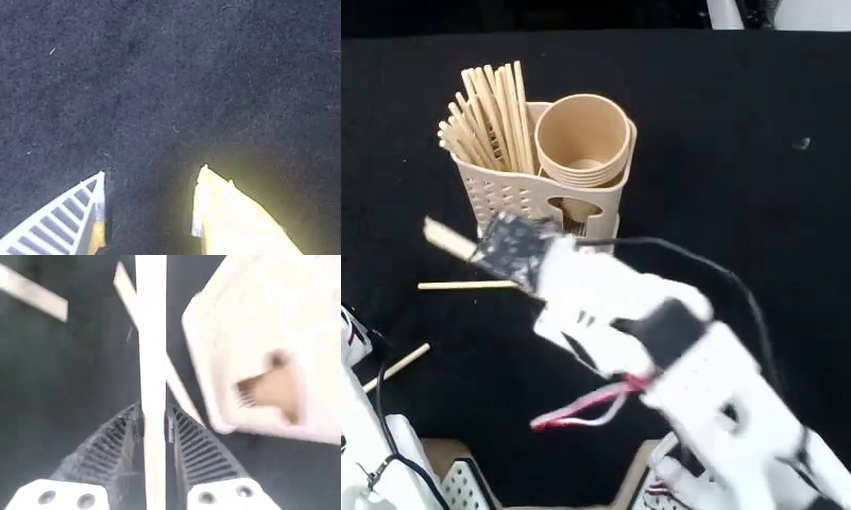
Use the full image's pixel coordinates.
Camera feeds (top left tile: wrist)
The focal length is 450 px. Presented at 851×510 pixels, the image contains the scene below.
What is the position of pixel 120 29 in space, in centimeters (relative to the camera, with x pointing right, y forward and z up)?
(-1.8, 16.0, 3.5)

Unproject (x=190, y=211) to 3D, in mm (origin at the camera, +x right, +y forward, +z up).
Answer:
(7, 161, -30)

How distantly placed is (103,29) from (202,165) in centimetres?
6.0

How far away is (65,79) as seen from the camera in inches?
6.22

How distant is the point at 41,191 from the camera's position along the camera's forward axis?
0.16 m

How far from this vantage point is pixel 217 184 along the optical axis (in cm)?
12.4

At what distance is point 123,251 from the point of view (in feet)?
0.52

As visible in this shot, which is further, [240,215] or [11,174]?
[11,174]

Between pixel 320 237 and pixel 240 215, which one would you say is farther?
pixel 320 237

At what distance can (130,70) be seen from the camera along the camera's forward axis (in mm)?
160

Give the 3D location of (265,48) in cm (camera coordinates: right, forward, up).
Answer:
(3.4, 16.4, 2.9)

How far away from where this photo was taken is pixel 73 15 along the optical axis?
0.16m

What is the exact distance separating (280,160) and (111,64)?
7.0 cm

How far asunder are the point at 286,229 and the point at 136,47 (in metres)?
0.08

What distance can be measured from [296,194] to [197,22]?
0.07 m

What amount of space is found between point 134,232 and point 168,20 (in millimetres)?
76

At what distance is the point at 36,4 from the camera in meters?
0.16

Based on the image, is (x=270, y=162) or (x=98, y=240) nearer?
(x=98, y=240)

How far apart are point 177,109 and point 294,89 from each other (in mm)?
43

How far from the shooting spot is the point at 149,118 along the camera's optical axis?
0.16m

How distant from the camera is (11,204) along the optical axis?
0.16 m
